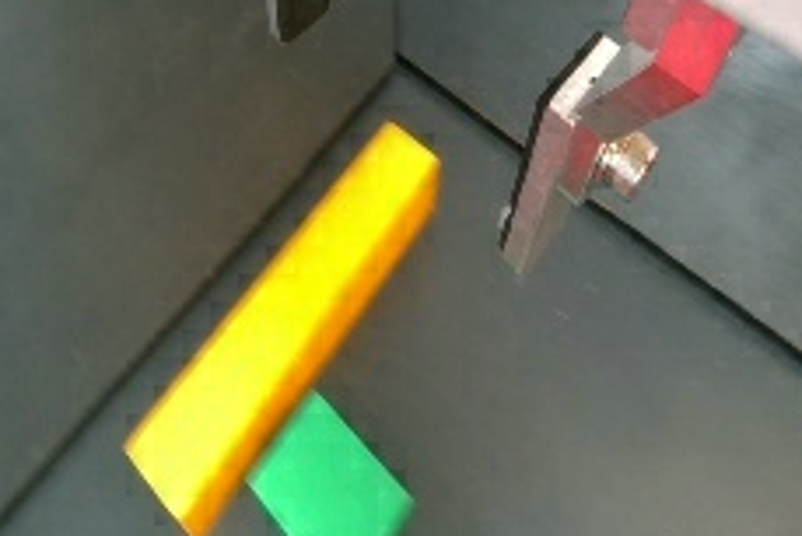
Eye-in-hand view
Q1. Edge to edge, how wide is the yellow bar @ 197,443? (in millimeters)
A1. My estimate is 49 millimeters.

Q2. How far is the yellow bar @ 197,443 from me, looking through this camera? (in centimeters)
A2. Close to 25.1 centimeters.

